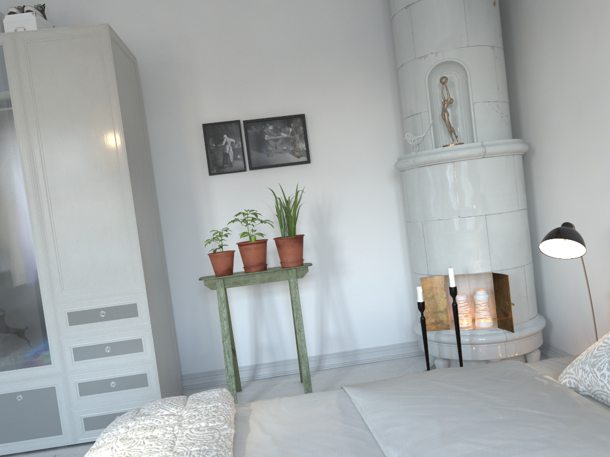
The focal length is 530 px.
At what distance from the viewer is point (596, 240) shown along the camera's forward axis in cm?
267

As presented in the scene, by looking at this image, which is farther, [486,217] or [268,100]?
[268,100]

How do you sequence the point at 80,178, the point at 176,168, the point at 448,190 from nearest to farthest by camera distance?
the point at 80,178, the point at 448,190, the point at 176,168

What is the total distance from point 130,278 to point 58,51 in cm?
122

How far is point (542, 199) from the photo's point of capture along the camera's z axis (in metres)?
3.12

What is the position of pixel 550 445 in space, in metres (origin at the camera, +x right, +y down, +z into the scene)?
(0.45, 0.38, 0.97)

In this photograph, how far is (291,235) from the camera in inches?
122

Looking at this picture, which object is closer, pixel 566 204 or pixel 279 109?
pixel 566 204

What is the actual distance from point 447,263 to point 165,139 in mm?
1970

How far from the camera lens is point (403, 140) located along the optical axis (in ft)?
11.9

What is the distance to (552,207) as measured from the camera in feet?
9.93

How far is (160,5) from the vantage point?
11.3ft

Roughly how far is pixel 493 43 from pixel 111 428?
8.90 feet

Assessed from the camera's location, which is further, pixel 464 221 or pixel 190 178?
pixel 190 178

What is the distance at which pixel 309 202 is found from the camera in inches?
141

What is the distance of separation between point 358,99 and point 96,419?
8.32 ft

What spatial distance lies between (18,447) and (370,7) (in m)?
3.39

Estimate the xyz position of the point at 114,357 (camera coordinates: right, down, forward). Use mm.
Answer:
(-1012, 636, 2801)

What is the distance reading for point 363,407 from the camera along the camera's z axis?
140cm

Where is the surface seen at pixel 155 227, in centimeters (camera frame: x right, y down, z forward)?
(-93, -7, 327)

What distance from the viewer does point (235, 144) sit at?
352 centimetres

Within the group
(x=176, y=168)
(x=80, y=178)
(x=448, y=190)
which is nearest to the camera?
(x=80, y=178)

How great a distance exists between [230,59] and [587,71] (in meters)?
2.12
